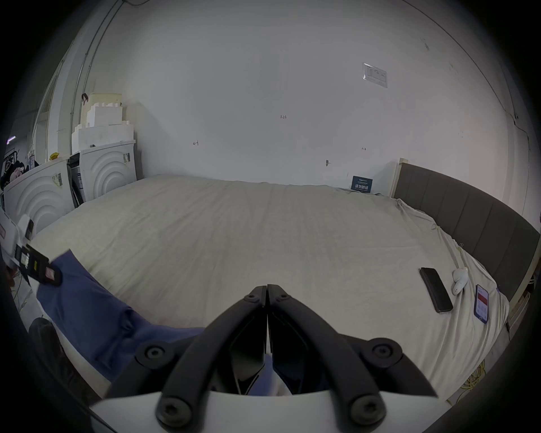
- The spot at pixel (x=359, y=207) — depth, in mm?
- I'd say 726 mm.
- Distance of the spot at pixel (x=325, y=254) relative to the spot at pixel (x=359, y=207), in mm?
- Looks like 475 mm.
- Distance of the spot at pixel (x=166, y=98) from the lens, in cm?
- Around 89.1 cm.
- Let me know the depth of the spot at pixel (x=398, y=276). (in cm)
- 31.3 cm or so.
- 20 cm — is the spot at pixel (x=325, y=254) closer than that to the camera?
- No.
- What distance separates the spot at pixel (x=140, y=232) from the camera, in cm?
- Approximately 39.0 cm.
